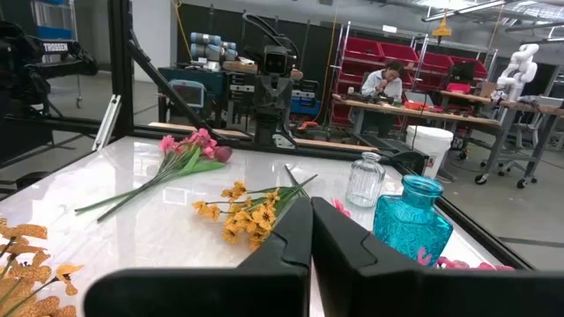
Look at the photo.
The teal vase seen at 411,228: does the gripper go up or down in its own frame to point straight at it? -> down
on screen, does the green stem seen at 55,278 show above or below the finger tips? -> below
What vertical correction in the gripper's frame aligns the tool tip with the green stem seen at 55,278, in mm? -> 151 mm down
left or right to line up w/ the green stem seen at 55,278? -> left
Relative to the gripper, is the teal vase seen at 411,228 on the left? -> no
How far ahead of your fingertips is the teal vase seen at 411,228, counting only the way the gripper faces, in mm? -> 168 mm
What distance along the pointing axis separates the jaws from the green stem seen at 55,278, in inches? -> 4.8 in
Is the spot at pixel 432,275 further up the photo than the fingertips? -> no
